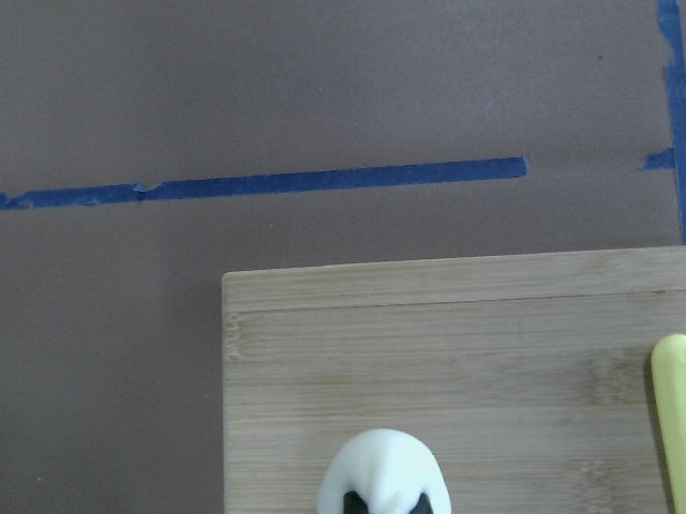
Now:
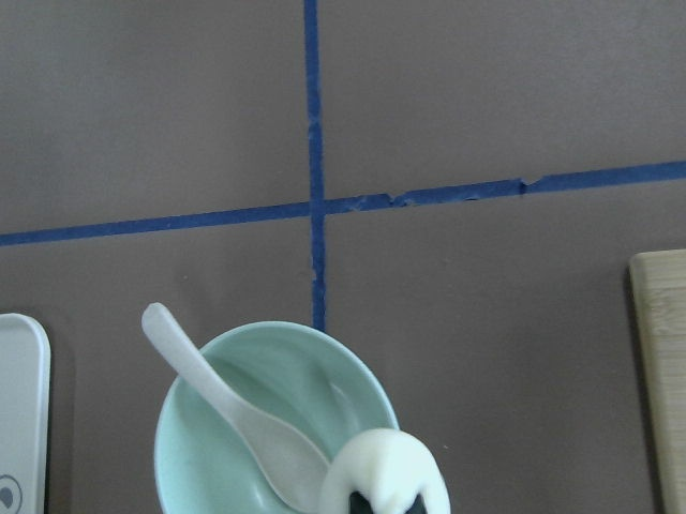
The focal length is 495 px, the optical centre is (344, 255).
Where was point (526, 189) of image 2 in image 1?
[145, 195]
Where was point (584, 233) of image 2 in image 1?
[194, 247]
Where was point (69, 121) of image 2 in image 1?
out of view
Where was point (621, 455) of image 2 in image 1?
[204, 484]
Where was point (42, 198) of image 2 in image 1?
out of view
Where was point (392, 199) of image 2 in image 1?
[9, 200]
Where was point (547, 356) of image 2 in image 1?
[146, 379]
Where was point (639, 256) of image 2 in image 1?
[225, 276]
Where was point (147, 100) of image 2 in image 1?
out of view
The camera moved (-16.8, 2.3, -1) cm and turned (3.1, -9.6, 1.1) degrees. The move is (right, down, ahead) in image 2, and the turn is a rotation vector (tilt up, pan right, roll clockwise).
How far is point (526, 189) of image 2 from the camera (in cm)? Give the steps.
Same point in image 1: (145, 195)
Lens distortion: small
Corrected for the turn = (145, 195) rotated by (-3.1, 9.6, -1.1) degrees = (236, 227)
Disparity in x = 236 - 526 = -290 px
Pixels from centre = 236 - 344 = -108 px
Depth = (focal length · move right - pixels from centre · move ahead) / disparity = (495 · (-16.8) - (-108) · (-1)) / (-290) = (-8316 - 108) / (-290) = -8424 / (-290) = 29.0 cm
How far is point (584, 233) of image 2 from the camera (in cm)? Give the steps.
Same point in image 1: (194, 247)
Lens distortion: small
Corrected for the turn = (194, 247) rotated by (-3.1, 9.6, -1.1) degrees = (281, 276)
Disparity in x = 281 - 584 = -303 px
Pixels from centre = 281 - 344 = -63 px
Depth = (focal length · move right - pixels from centre · move ahead) / disparity = (495 · (-16.8) - (-63) · (-1)) / (-303) = (-8316 - 63) / (-303) = -8379 / (-303) = 27.7 cm
